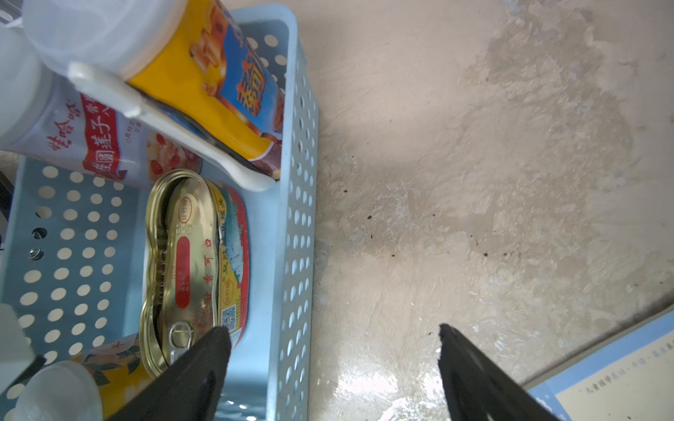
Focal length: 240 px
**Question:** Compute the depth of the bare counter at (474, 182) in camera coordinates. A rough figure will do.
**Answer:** I'd estimate 0.19 metres.

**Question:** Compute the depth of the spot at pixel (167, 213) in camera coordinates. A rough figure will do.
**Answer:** I'd estimate 0.20 metres.

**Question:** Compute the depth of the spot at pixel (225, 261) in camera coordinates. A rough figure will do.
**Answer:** I'd estimate 0.18 metres.

